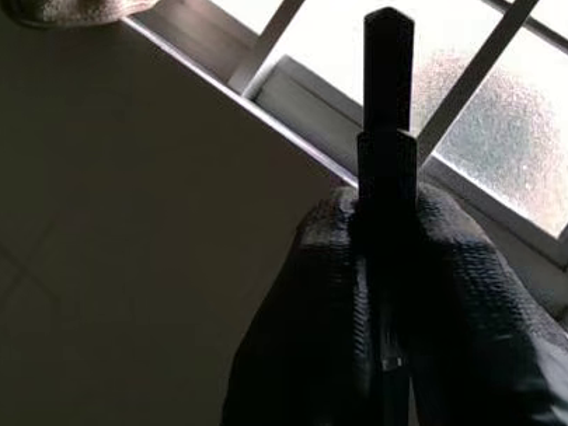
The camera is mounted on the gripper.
### Work out how far the spot at pixel [504, 222] is from the spot at pixel [181, 90].
A) 47.5 centimetres
B) 30.9 centimetres
C) 20.2 centimetres
B

### dist the spot at pixel [515, 53] to the spot at pixel [389, 131]?
A) 30.1 centimetres
B) 18.2 centimetres
C) 49.7 centimetres
D) 81.9 centimetres
C

### Say the depth of the spot at pixel [70, 2].
A) 44.9 centimetres
B) 27.2 centimetres
C) 16.5 centimetres
D) 10.1 centimetres
A

### camera to the spot at pixel [181, 90] distance pls
A) 48.7 centimetres
B) 103.3 centimetres
A

### How much distance separates the camera from the spot at pixel [205, 150]?
A) 24.1 centimetres
B) 96.7 centimetres
C) 48.2 centimetres
D) 12.0 centimetres
C

### Depth to the spot at pixel [389, 131], please.
A) 8.1 centimetres
B) 15.3 centimetres
A

### How far off is the spot at pixel [515, 53] from whoever took this picture?
A) 32.6 centimetres
B) 20.8 centimetres
C) 80.4 centimetres
D) 51.2 centimetres
D

### What's the depth to the spot at pixel [469, 3]?
A) 92.5 centimetres
B) 162.2 centimetres
C) 52.7 centimetres
C

